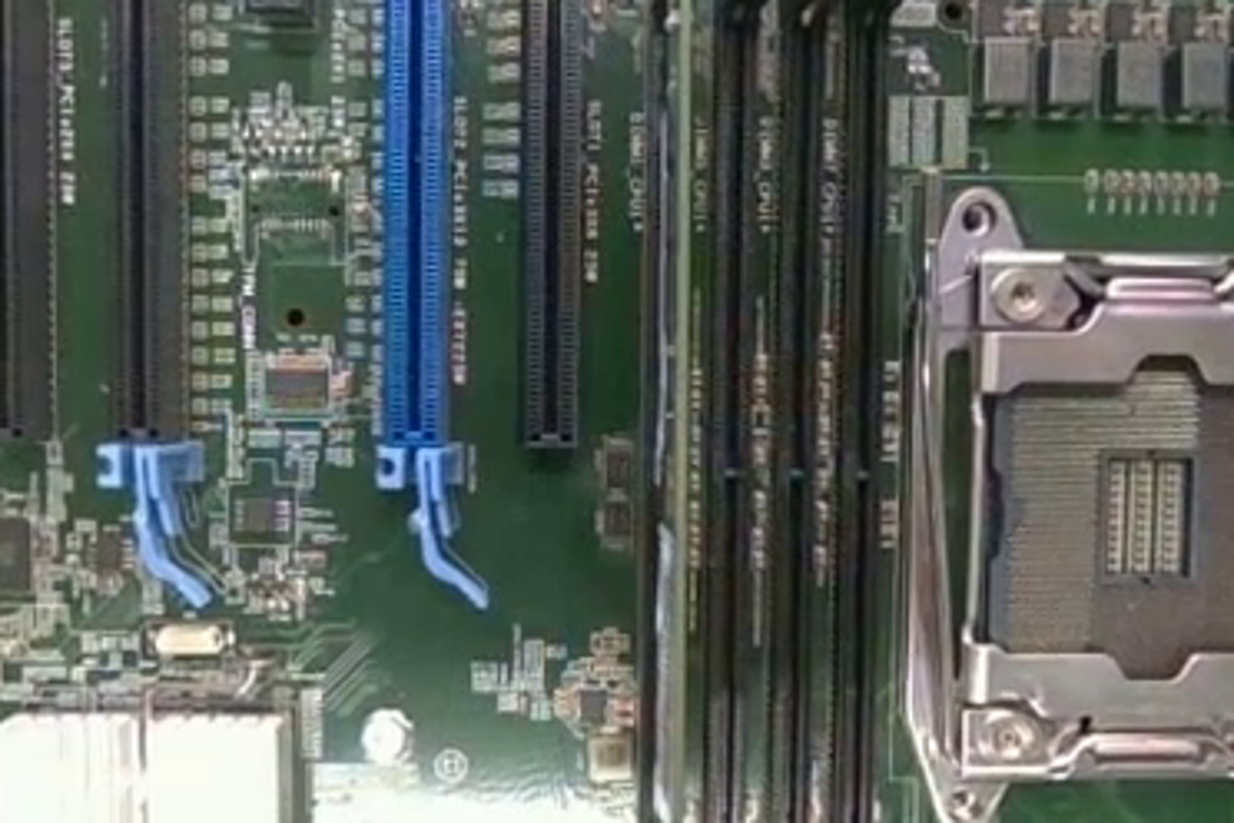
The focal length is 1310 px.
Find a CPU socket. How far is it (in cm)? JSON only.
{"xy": [1152, 592], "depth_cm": 21.1}
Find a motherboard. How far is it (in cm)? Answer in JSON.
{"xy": [867, 283], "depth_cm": 20.7}
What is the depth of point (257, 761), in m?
0.202
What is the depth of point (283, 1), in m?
0.194
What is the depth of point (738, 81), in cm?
20.5
